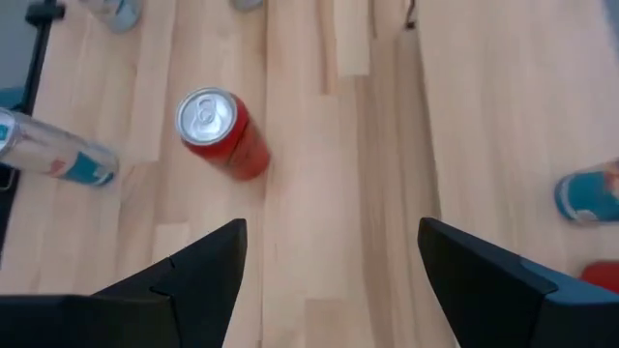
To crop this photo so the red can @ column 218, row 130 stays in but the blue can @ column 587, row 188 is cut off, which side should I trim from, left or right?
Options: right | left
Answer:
right
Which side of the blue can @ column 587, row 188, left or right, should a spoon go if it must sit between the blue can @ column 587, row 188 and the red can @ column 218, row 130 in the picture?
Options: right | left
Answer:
left
